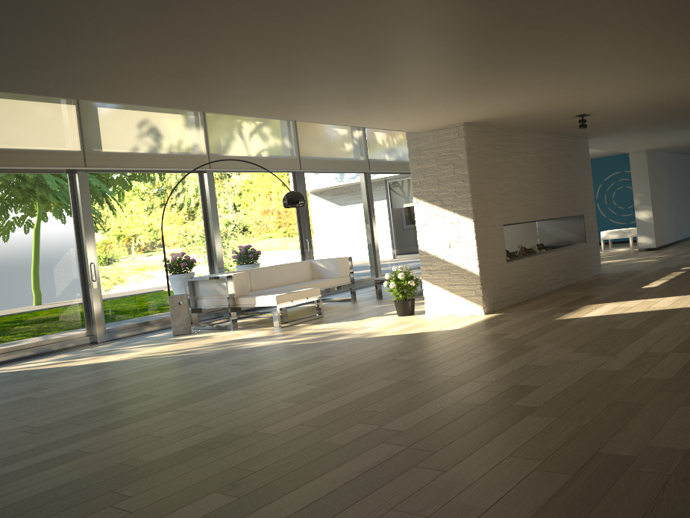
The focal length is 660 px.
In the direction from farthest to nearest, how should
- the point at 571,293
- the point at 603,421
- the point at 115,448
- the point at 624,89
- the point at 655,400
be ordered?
the point at 571,293
the point at 624,89
the point at 115,448
the point at 655,400
the point at 603,421

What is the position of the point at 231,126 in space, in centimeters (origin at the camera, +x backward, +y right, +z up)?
(-958, -165, 193)

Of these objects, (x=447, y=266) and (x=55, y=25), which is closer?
(x=55, y=25)

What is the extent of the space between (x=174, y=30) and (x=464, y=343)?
3.32 m

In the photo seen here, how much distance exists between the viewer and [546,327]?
5.58 m

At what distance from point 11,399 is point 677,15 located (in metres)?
5.18

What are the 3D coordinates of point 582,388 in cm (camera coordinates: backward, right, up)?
(-355, 127, -69)

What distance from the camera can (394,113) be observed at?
5.70 metres

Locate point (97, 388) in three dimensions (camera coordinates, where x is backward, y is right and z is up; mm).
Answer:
(-5101, -1904, -995)

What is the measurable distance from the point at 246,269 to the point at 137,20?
7.07 m

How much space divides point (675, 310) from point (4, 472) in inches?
202

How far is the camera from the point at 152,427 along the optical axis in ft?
12.3

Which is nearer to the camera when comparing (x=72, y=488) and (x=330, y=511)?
(x=330, y=511)

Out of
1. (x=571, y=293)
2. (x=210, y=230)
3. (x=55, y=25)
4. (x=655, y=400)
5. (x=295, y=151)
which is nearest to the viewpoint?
(x=55, y=25)

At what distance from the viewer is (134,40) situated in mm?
3030

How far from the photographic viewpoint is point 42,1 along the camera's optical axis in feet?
8.12

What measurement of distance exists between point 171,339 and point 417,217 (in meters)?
3.13

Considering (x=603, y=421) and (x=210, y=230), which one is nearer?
(x=603, y=421)

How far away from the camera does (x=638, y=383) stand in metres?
3.53

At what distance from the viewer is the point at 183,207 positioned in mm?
9028

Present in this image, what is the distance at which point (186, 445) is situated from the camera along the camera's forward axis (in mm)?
3313

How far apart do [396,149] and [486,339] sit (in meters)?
8.04

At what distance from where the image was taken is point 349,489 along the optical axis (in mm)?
2512
